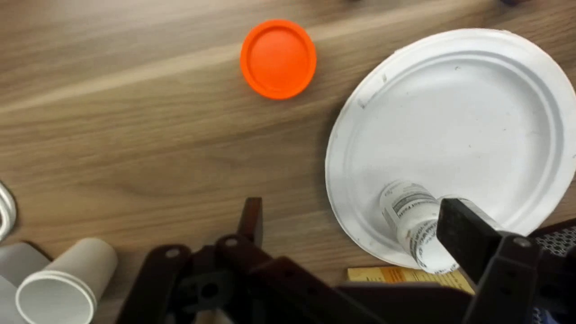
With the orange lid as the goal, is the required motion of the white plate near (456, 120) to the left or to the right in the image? Left
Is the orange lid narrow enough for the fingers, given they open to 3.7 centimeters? No
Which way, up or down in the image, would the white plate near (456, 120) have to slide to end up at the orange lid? Up
